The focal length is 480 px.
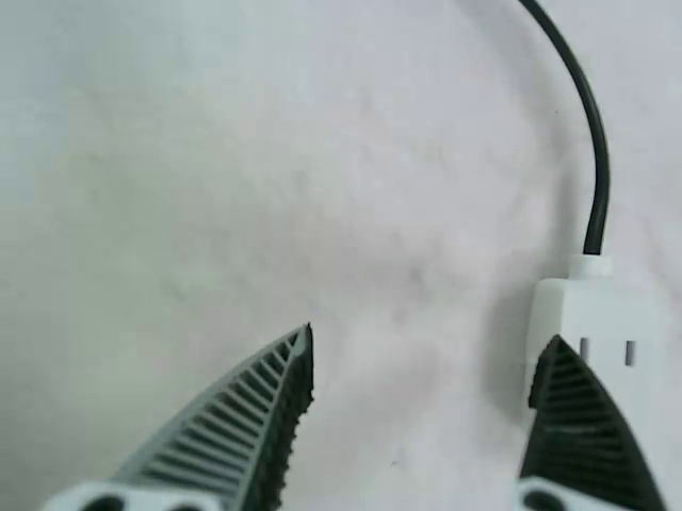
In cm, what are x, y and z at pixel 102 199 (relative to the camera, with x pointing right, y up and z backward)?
(-7.8, 1.9, -15.9)

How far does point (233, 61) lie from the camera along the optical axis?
15.5cm

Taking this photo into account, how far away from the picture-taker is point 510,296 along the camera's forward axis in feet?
0.487

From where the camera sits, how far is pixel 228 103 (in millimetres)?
155

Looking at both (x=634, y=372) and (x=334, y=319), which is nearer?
(x=634, y=372)

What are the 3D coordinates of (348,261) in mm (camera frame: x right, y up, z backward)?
(2, -1, -152)

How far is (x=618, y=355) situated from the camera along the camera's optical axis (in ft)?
0.419

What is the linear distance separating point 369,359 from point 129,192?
0.095 metres

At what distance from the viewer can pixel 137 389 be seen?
0.158 metres

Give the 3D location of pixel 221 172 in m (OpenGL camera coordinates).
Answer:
(-0.039, 0.027, -0.156)

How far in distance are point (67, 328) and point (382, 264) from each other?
0.106 meters

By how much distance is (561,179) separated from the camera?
14.7cm

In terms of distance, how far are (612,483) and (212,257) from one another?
12.2cm

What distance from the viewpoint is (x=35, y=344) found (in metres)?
0.161

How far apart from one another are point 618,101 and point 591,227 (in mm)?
40

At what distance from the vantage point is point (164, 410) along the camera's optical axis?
0.157 meters

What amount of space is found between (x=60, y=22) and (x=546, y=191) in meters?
0.167

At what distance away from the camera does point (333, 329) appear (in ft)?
0.501

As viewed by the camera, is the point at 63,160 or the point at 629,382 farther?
the point at 63,160

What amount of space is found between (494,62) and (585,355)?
0.295ft
